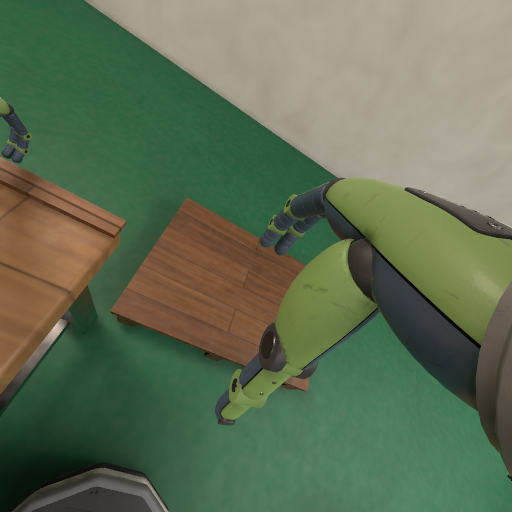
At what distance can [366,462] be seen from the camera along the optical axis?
1.461 metres

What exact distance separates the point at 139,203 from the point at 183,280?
64.5 cm

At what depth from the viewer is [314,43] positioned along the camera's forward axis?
1965 mm

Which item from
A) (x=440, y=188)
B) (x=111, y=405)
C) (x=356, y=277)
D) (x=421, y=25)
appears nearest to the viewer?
(x=356, y=277)

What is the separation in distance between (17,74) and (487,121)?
3.604m

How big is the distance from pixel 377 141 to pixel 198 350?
2.561 m

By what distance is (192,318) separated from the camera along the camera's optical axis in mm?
1204

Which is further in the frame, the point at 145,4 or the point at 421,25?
the point at 145,4

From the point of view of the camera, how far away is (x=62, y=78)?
167.2 centimetres

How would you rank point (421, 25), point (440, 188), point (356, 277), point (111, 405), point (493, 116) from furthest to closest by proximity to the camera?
point (440, 188), point (493, 116), point (421, 25), point (111, 405), point (356, 277)

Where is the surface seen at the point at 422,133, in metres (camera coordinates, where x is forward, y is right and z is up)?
(2.264, 1.594, 1.173)

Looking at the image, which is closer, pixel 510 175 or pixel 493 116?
pixel 493 116

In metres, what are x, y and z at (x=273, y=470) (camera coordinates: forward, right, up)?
(1.216, 0.090, -1.103)

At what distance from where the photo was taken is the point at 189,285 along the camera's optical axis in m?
1.272

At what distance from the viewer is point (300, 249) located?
201.6 centimetres

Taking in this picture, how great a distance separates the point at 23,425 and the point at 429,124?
337.5 cm

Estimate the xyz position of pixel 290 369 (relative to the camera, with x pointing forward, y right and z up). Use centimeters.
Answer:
(10.2, 1.5, -4.9)

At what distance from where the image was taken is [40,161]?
1357 millimetres

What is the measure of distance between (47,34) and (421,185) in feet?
11.971

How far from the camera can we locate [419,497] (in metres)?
1.520

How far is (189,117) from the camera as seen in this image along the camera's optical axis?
210.5 centimetres

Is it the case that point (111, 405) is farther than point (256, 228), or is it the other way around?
point (256, 228)

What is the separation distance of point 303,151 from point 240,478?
111.30 inches
